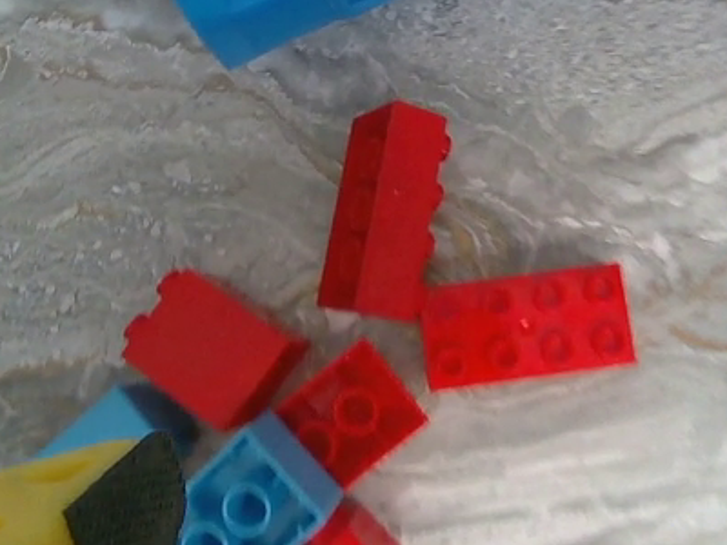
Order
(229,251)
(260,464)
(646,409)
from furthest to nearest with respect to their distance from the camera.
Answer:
(229,251)
(646,409)
(260,464)

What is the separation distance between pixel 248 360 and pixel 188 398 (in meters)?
0.020

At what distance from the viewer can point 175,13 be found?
261mm

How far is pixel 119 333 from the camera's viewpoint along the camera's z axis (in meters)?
0.252

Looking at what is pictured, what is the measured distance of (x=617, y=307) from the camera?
0.212m

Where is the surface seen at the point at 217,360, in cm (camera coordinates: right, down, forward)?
(-4.1, 2.5, 21.4)

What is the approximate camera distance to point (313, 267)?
24.5cm

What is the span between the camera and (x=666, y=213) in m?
0.230

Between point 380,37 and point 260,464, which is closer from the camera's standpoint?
point 260,464

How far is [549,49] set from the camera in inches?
9.48

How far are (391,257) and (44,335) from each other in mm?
125

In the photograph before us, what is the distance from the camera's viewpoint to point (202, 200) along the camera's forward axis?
0.252m

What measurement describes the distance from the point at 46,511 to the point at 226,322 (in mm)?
139

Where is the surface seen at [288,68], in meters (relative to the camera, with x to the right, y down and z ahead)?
(-0.027, -0.073, 0.253)

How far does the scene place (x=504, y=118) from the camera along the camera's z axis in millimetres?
241

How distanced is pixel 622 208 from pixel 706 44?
0.221ft

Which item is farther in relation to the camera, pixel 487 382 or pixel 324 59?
pixel 324 59

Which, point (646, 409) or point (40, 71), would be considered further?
point (40, 71)

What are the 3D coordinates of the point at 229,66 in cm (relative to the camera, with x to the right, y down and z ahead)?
(-4.2, -6.5, 22.8)

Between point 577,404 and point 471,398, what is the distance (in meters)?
0.034

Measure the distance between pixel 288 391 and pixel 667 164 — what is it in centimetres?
14.9

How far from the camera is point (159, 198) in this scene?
25.5 centimetres

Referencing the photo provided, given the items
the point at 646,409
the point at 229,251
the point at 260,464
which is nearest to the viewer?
the point at 260,464
